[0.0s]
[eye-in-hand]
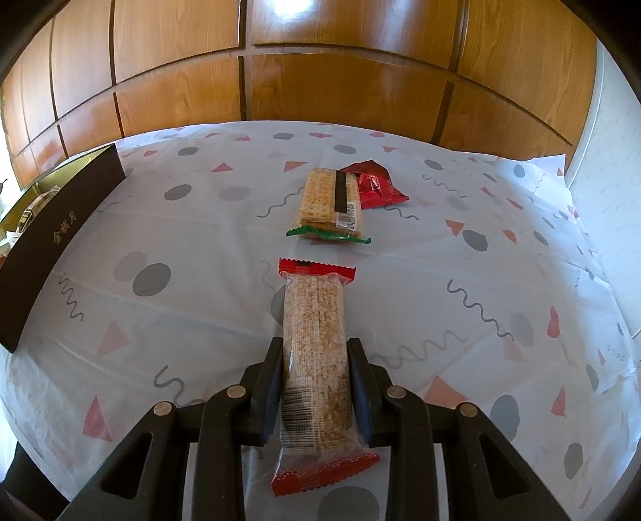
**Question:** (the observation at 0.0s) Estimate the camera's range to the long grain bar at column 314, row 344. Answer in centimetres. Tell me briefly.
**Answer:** 10.4 cm.

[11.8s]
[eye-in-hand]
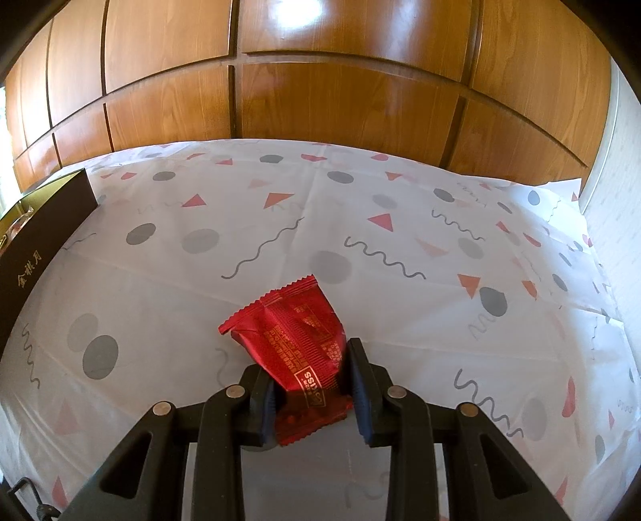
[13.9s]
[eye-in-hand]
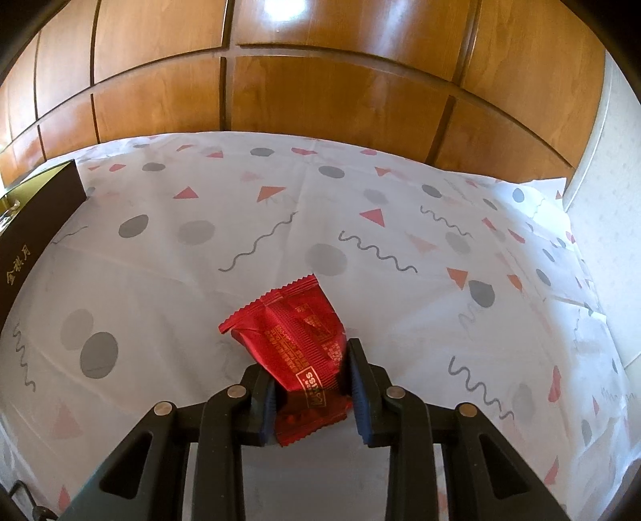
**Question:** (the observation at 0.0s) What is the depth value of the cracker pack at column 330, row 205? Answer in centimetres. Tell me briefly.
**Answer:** About 18.4 cm from the camera.

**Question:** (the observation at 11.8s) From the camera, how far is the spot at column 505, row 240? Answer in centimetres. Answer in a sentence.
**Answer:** It's about 22.8 cm away.

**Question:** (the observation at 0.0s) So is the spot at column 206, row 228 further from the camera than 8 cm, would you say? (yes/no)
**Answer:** Yes

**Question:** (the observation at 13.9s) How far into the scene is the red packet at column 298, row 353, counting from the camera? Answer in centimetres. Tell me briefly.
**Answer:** Depth: 9.5 cm.

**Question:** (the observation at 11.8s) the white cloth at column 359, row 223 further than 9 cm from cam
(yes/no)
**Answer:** Yes

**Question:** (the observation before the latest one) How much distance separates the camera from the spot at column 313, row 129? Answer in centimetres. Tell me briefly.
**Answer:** About 36.7 cm.

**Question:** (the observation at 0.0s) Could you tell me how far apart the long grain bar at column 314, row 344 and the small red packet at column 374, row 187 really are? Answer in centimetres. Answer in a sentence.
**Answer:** They're about 17.0 cm apart.

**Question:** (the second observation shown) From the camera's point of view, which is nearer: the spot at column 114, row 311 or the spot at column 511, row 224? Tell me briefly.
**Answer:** The spot at column 114, row 311, I think.

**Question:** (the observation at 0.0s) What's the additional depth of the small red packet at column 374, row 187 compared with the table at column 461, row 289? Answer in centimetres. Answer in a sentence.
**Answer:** It's 5.4 cm deeper.

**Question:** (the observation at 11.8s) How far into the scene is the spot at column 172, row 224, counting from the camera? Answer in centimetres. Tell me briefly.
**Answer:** Roughly 18.9 cm from the viewpoint.

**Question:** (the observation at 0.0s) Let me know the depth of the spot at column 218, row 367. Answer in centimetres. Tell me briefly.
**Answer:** 11.3 cm or so.

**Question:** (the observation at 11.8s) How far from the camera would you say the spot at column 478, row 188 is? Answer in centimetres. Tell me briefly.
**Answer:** Roughly 32.3 cm.

